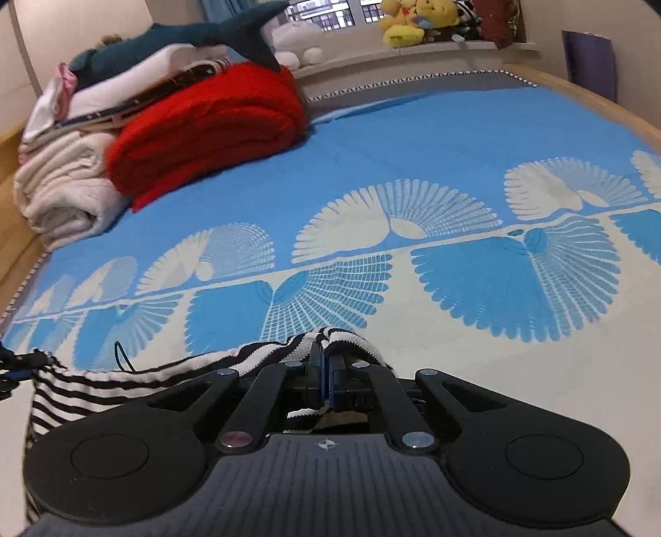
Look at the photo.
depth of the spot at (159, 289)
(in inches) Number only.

19.1

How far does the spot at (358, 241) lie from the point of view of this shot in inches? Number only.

16.6

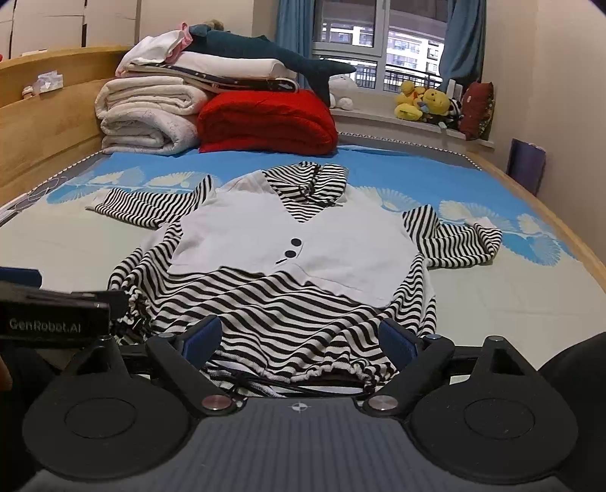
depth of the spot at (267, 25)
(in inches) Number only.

58.6

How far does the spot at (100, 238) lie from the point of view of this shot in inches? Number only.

21.6

